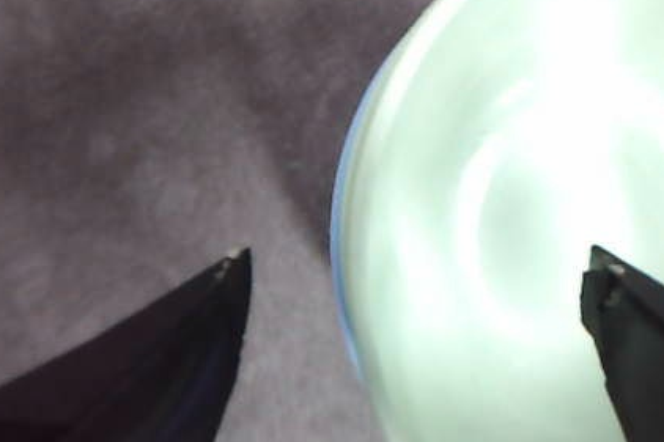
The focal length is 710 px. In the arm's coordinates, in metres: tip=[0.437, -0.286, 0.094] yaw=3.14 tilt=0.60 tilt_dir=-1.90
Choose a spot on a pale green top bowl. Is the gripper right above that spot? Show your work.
Pale green top bowl: at (642, 206)
Where the gripper would land: (391, 273)
Gap right in the picture ≈ 0.086 m
Gap up in the picture ≈ 0.021 m
Picture right, in the arm's axes = (cos(yaw), sin(yaw)) = (cos(3.14), sin(3.14)) = (-1.000, 0.002)
Picture up, in the arm's axes = (-sin(yaw), cos(yaw)) = (-0.002, -1.000)
Move = gap right × picture right + gap up × picture up = 0.086 × (-1.000, 0.002) + 0.021 × (-0.002, -1.000) = (-0.086, -0.021) m
Target = tip + move = (0.437, -0.286) + (-0.086, -0.021) = (0.351, -0.307) m
Distance to move = √((-0.086)² + (-0.021)²) = 0.089 m
Lined up (within 0.02 m)? 0.089 ≥ 0.02, so no
